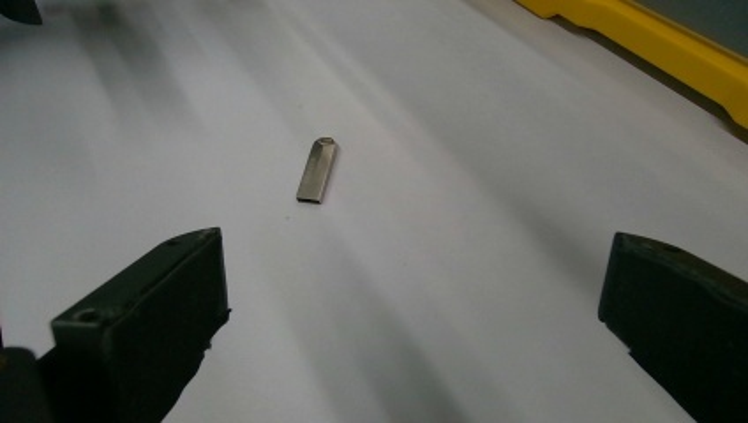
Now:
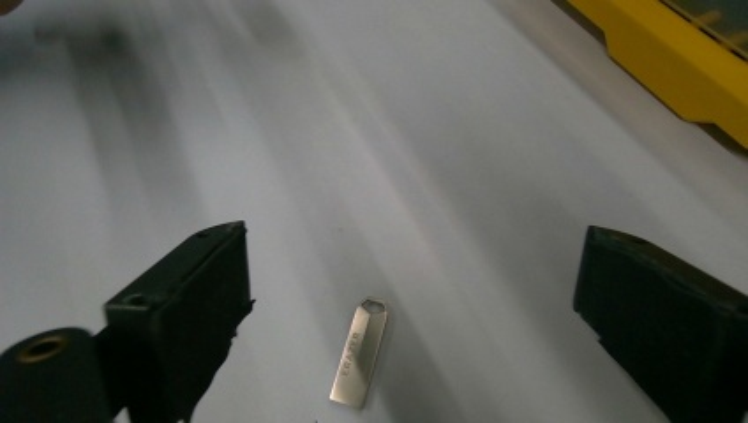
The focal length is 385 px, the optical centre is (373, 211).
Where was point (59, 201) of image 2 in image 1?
[75, 116]
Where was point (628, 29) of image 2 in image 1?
out of view
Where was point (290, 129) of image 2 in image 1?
[256, 53]
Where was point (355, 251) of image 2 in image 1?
[309, 120]
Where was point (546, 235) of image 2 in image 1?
[446, 96]
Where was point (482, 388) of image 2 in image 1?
[403, 187]
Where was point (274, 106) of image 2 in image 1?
[243, 40]
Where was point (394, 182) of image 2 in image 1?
[336, 77]
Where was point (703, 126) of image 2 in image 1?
[554, 24]
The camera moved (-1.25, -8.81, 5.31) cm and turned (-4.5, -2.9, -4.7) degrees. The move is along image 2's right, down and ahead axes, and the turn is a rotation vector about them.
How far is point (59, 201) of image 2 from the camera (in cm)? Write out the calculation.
Same point in image 1: (75, 116)
Lens distortion: small
Corrected for the turn = (75, 116) rotated by (4.5, 2.9, 4.7) degrees = (108, 64)
Disparity in y = 64 − 201 = -137 px
Pixels from centre = 64 − 211 = -147 px
Depth = (focal length × move down − pixels from centre × move ahead) ÷ disparity = (385 × (-8.81) − (-147) × 5.31) ÷ (-137) = (-3391.85 − (-780.57)) ÷ (-137) = -2611.28 ÷ (-137) = 19.1 cm
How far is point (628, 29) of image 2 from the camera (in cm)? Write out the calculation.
Same point in image 1: out of view, so can't triangulate
Estimated depth ≈ 17.6 cm
